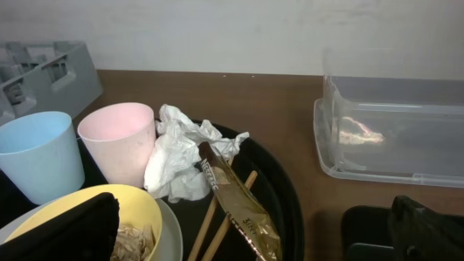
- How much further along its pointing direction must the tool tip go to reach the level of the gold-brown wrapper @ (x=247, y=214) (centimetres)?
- Roughly 12.8 centimetres.
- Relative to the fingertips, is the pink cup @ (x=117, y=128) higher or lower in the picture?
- In the picture, the pink cup @ (x=117, y=128) appears higher than the fingertips.
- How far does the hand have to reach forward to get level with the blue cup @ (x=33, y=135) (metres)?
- 0.204 metres.
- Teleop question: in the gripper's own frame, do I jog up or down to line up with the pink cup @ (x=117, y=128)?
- To aim directly at the pink cup @ (x=117, y=128), the end effector must shift, in its own frame, down.
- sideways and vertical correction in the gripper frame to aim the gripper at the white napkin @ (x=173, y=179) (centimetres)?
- Move the gripper 8.7 centimetres left and 13.3 centimetres down.
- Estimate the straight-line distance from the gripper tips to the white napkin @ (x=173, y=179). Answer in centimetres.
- I'd put it at 23.9 centimetres.
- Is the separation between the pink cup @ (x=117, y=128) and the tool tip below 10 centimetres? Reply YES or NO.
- NO
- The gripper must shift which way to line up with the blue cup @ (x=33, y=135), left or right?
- Left for the blue cup @ (x=33, y=135).
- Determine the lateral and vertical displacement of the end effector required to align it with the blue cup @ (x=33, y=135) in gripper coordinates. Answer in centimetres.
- To center the blue cup @ (x=33, y=135) on the tool axis, the gripper moves 25.1 centimetres left and 9.5 centimetres down.
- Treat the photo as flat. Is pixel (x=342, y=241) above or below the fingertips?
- Pixel (x=342, y=241) appears below the fingertips in the photo.
